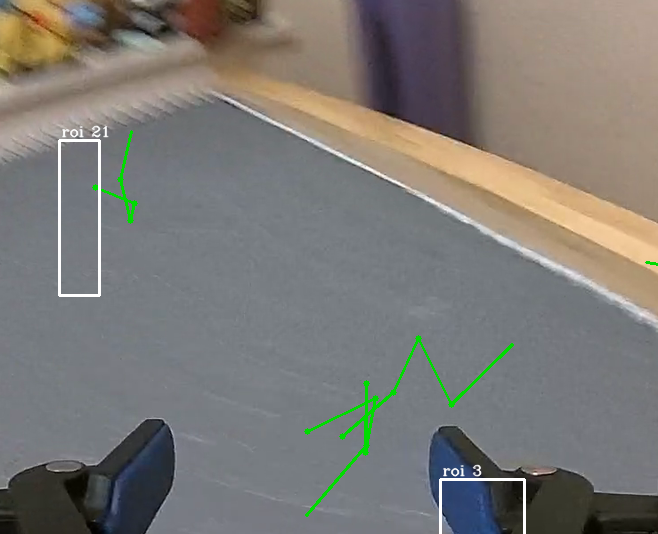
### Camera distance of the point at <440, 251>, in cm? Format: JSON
{"result_cm": 62.7}

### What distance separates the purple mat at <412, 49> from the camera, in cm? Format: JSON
{"result_cm": 116.0}

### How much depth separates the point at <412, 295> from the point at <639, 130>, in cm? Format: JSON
{"result_cm": 34.1}

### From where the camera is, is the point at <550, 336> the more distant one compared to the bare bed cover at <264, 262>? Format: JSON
{"result": false}

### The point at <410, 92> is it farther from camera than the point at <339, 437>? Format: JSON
{"result": true}

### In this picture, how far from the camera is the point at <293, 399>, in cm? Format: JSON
{"result_cm": 46.0}

